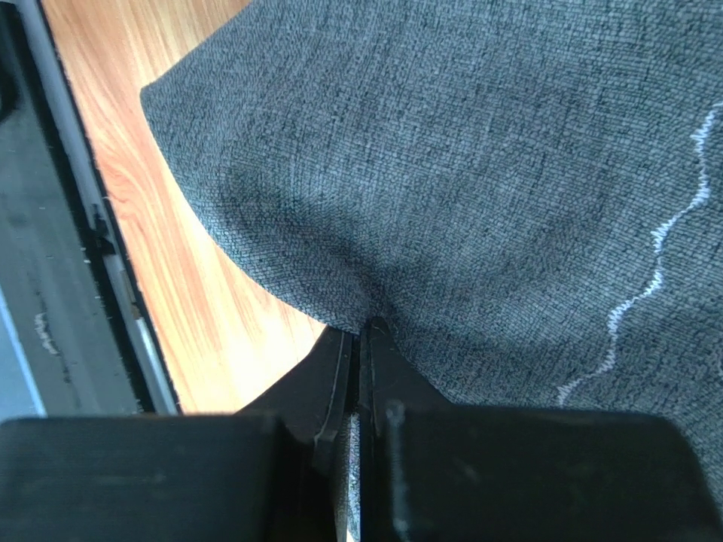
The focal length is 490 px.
Distance the end effector must still advance to draw even with the metal rail at (50, 226)?
Options: 7.4in | 4.5in | 2.7in | 12.3in
4.5in
How far left or right should I steer the arm to line up with the metal rail at (50, 226)?
Options: left by 6.9in | right by 6.9in
left by 6.9in
What is the fingertip distance to the napkin at (514, 170)?
Options: 5.0in | 2.6in
2.6in
How far is the grip at (364, 339) from where the fingertips are?
Options: 0.6in | 4.6in | 2.4in | 1.2in
1.2in
